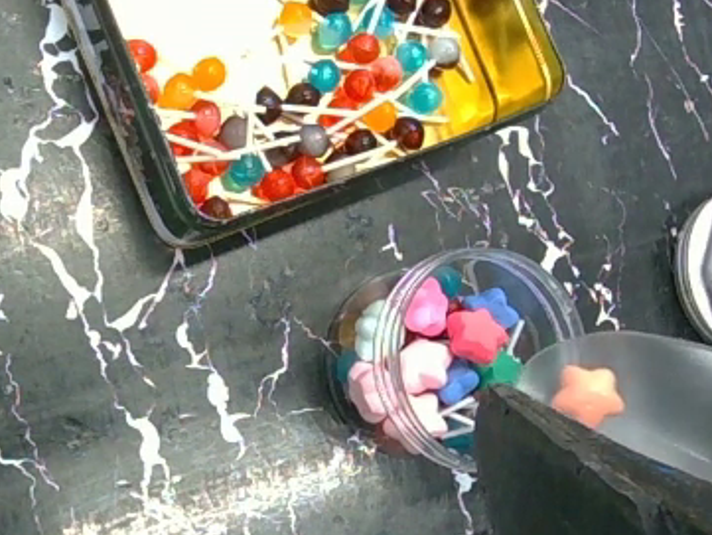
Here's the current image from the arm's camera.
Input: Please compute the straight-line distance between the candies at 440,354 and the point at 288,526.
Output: 9.3 cm
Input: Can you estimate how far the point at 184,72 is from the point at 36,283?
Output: 10.2 cm
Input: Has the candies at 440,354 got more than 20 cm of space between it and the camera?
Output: Yes
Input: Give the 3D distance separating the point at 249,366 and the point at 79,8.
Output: 15.4 cm
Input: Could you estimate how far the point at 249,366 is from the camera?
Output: 34.5 cm
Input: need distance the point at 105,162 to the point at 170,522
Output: 14.4 cm
